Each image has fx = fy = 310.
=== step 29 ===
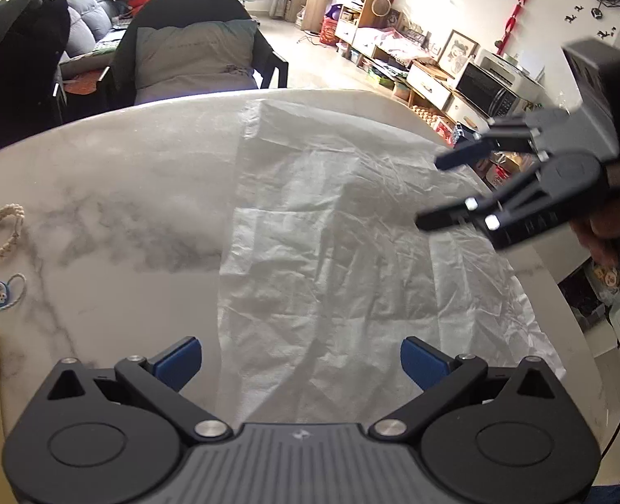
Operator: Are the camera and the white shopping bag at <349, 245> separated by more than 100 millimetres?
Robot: yes
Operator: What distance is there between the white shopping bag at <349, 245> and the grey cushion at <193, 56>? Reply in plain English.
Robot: They're about 915 millimetres apart.
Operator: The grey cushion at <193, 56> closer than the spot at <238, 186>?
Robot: no
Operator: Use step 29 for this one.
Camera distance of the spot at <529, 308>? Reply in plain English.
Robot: I'd estimate 270 millimetres.
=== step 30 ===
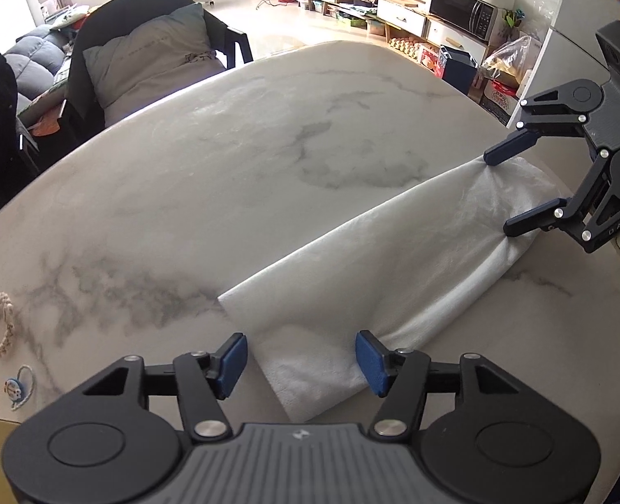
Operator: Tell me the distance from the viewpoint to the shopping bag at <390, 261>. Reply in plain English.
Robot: Looks like 185 millimetres.
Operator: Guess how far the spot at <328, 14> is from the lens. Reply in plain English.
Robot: 2423 millimetres, roughly.
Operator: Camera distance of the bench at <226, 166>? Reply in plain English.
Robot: About 235 millimetres from the camera.
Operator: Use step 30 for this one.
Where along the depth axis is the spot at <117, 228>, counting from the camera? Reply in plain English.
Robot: That's 207 millimetres.
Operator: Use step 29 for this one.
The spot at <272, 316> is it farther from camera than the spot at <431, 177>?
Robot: no
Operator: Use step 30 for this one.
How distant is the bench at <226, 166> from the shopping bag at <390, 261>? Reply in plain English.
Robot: Around 147 millimetres, point to point.
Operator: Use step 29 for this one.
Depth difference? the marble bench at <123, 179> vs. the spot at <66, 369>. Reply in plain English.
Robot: 190 millimetres farther.
